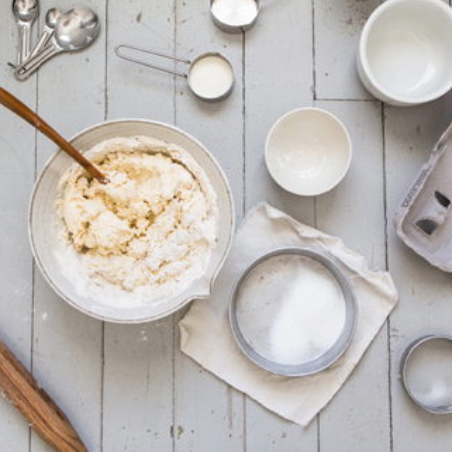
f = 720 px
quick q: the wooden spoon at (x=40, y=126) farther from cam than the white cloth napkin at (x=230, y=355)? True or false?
false
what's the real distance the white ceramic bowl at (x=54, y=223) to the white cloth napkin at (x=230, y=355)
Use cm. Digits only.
27.6
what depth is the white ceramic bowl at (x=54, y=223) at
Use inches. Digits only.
32.7
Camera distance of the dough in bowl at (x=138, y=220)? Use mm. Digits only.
849
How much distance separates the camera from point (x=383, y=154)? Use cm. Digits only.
93.5
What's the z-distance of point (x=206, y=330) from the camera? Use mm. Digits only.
912
